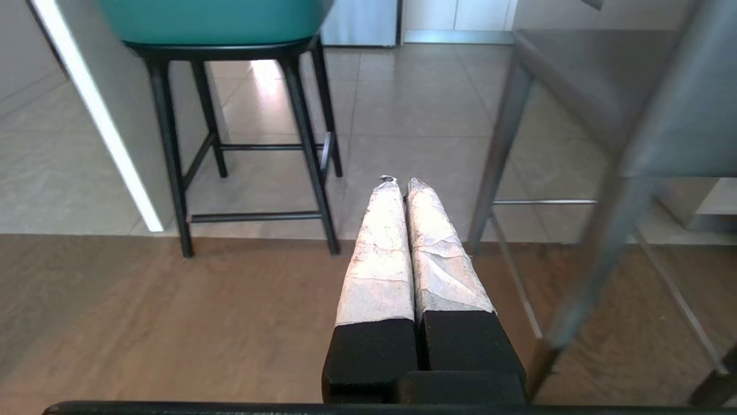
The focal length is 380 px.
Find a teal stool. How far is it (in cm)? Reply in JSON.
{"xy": [196, 30], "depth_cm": 63.5}
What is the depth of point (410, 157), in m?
1.412
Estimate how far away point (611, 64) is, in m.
0.527
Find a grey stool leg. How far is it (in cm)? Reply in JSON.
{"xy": [492, 170], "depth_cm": 84.8}
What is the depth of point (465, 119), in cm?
164.9
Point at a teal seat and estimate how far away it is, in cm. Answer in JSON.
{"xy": [152, 22], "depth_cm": 62.2}
